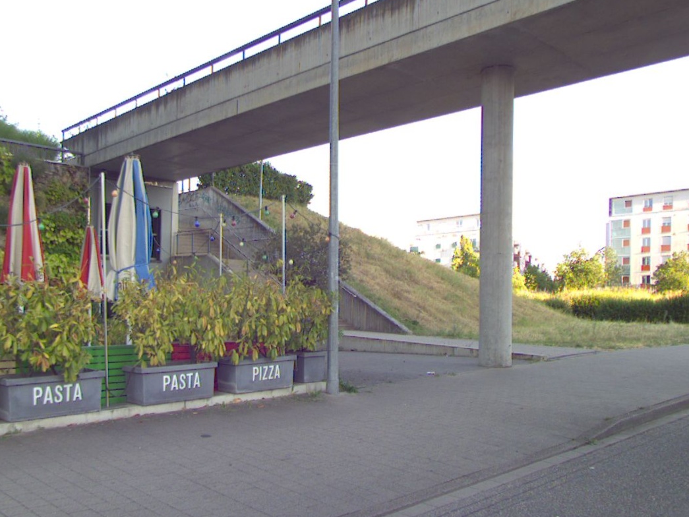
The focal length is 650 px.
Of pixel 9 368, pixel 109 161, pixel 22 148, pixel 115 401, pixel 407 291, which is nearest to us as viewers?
pixel 9 368

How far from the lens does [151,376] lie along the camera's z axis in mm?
7018

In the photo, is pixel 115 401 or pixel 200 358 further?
pixel 200 358

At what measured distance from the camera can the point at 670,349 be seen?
16.2 metres

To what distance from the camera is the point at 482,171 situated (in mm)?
12944

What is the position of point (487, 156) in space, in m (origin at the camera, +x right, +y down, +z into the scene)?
(2.68, -1.85, 13.01)

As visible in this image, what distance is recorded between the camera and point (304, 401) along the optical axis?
319 inches

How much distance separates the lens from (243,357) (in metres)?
7.94

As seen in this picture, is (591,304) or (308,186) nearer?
(308,186)

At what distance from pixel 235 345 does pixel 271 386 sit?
722 mm

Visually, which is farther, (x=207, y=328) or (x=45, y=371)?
(x=207, y=328)

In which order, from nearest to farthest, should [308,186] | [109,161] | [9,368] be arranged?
[9,368]
[109,161]
[308,186]

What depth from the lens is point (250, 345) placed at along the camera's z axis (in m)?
8.07

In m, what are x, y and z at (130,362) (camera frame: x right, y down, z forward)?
(-2.51, 1.17, 7.41)

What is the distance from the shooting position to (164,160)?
20.7 m

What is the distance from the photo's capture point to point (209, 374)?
762 cm

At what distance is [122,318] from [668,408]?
22.2 feet

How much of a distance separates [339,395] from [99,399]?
3112mm

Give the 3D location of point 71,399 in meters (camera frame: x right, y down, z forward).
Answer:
(-2.78, 1.37, 6.35)

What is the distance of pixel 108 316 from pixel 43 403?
127cm

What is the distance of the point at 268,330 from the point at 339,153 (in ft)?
8.44

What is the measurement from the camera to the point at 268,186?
29.8m

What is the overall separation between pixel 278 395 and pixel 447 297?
62.3 feet
